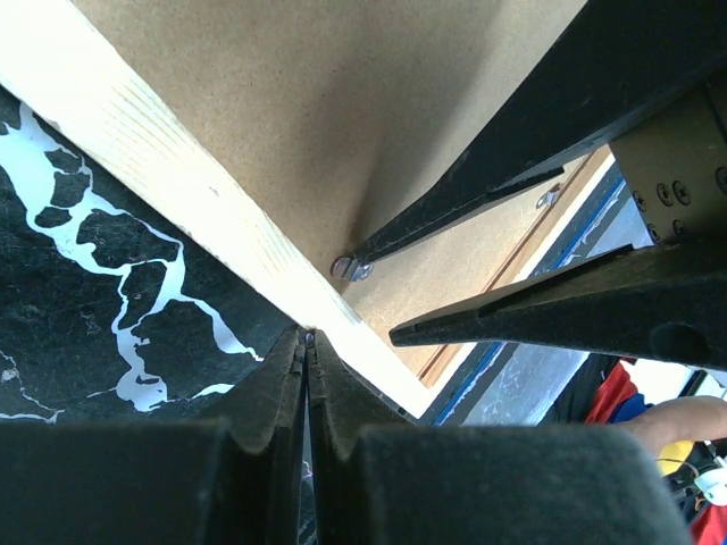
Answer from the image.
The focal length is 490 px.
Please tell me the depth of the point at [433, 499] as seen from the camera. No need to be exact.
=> 3 centimeters
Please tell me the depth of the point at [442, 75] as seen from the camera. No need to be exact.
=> 15 centimeters
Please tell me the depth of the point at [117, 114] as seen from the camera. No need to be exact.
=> 8 centimeters
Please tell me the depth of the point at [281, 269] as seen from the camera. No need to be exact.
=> 13 centimeters
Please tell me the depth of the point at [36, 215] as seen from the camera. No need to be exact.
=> 9 centimeters
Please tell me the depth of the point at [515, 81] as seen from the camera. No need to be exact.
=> 18 centimeters
